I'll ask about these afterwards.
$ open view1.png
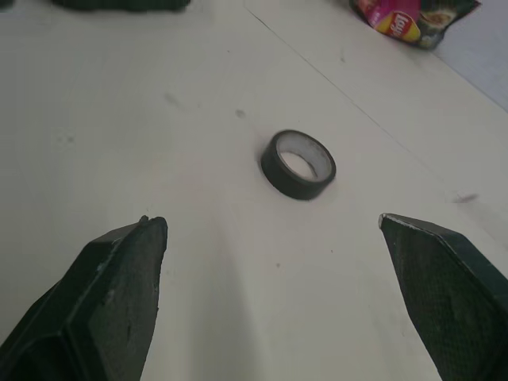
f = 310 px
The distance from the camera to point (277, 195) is 7 inches.
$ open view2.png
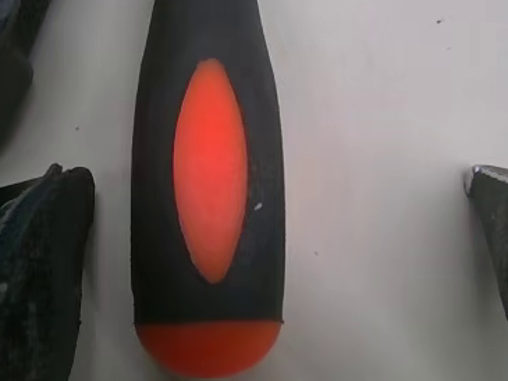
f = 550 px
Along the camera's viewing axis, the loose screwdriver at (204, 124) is 3 inches out.
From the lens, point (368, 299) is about 4 inches away.
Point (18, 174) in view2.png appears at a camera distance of 4 inches.
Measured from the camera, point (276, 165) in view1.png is 7 inches away.
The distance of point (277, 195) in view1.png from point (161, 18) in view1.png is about 7 inches.
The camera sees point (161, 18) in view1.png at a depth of 10 inches.
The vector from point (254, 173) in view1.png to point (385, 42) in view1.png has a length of 17 inches.
